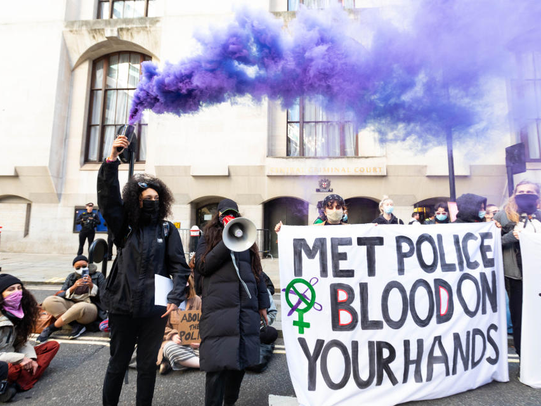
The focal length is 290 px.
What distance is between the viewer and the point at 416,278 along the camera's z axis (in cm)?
267

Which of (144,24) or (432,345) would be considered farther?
(144,24)

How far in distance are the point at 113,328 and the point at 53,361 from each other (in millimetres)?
2044

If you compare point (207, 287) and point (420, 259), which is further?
point (420, 259)

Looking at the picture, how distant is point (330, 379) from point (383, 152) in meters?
10.7

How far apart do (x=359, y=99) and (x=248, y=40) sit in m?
3.03

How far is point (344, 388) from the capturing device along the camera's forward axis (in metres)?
2.37

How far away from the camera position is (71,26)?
530 inches

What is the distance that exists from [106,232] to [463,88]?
1397 centimetres

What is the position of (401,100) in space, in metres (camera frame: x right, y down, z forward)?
(3.23, -2.53, 7.10)

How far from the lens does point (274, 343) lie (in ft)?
12.6

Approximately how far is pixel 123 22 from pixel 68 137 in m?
5.95

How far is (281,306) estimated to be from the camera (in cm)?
251

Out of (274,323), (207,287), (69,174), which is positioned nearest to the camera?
(207,287)

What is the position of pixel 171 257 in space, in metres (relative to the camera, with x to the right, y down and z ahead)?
(-0.80, 0.44, 2.35)

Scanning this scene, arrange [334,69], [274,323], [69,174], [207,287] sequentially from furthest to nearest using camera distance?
[69,174]
[334,69]
[274,323]
[207,287]

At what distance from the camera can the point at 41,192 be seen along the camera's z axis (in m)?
13.4

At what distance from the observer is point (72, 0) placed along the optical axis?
13.9m

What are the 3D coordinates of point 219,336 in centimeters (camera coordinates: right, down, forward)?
(-36, 96, 208)

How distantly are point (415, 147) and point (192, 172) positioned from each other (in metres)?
8.73

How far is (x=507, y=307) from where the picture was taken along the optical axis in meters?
4.33

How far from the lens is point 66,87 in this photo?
14.1 meters

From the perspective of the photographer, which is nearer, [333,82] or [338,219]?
[338,219]
